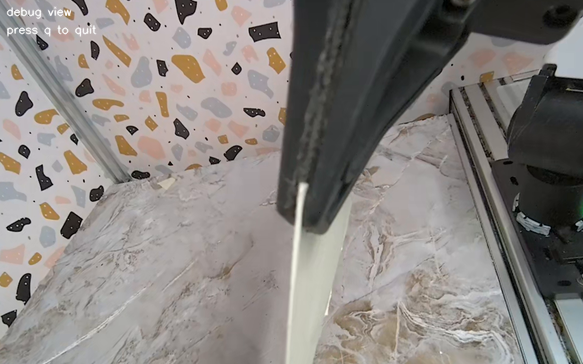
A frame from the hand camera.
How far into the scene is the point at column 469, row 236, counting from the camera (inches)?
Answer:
16.0
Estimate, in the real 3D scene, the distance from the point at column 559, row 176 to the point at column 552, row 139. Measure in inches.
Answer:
2.0
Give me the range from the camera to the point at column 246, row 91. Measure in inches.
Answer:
27.8
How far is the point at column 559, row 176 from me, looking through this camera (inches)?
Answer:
13.1
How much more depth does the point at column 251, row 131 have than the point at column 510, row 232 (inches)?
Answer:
14.4
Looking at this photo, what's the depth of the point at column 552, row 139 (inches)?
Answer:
12.0
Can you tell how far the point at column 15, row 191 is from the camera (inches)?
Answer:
24.3
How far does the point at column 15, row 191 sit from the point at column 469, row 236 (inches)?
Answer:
28.8
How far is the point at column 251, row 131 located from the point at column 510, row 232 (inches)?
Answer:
20.1
